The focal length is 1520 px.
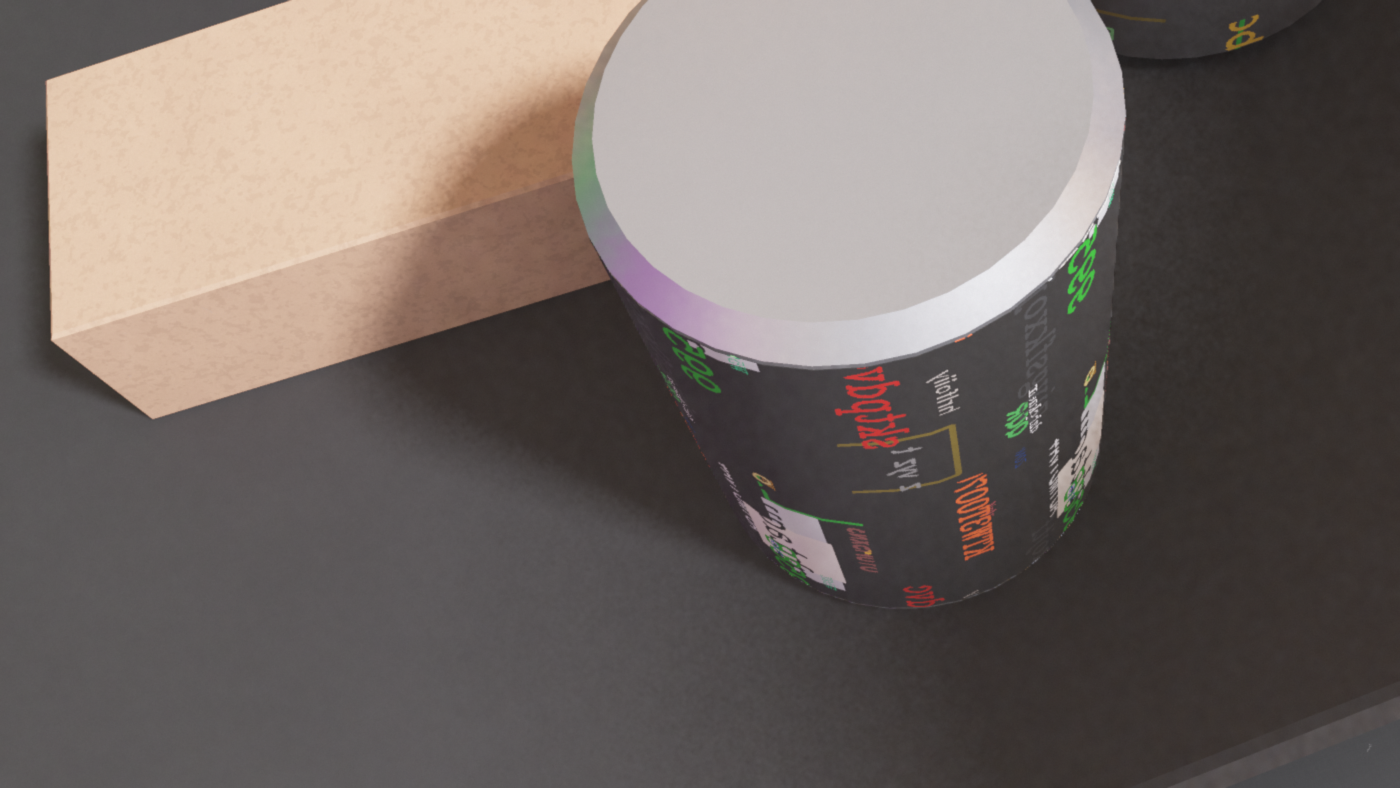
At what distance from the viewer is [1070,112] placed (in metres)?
0.192

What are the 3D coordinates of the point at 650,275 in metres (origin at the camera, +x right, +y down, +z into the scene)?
(-0.006, -0.015, 0.196)

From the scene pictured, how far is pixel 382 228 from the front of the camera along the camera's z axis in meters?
0.294

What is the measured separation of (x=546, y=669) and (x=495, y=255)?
83 mm

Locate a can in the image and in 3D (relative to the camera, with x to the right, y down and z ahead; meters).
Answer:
(870, 268), at (0.021, -0.016, 0.188)

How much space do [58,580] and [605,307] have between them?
0.130 m

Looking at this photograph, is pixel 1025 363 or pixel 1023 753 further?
pixel 1023 753

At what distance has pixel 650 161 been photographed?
20.2cm

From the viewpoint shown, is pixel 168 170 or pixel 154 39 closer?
pixel 168 170

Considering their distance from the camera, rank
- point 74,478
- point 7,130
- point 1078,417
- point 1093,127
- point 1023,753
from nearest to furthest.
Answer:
1. point 1093,127
2. point 1078,417
3. point 1023,753
4. point 74,478
5. point 7,130

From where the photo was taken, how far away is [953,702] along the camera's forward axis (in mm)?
273

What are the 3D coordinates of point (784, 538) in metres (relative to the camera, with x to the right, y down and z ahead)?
(0.014, 0.025, 0.261)

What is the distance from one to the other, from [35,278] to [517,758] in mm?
172

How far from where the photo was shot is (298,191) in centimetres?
30.3

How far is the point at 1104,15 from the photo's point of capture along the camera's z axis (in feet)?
1.010

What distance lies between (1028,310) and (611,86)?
0.065 m

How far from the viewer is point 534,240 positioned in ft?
1.006

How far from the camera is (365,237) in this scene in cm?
29.5
